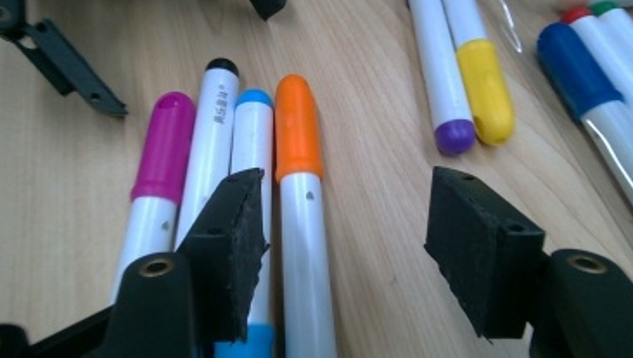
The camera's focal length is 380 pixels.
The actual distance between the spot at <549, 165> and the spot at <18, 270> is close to 20 cm.
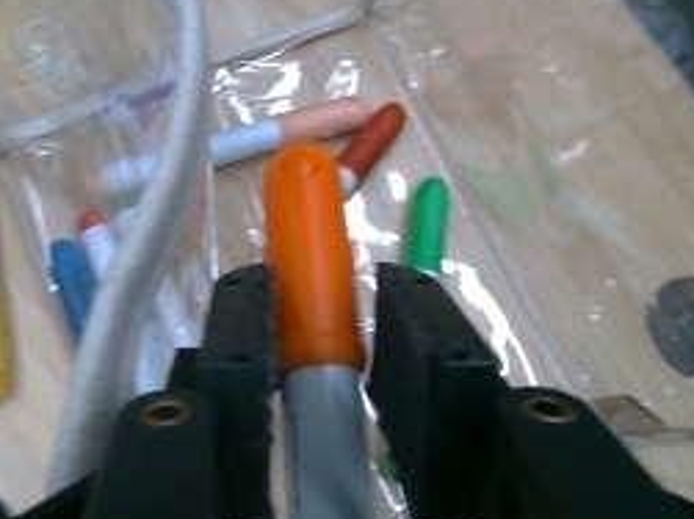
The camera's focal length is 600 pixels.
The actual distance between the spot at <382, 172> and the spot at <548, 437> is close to 24 cm.
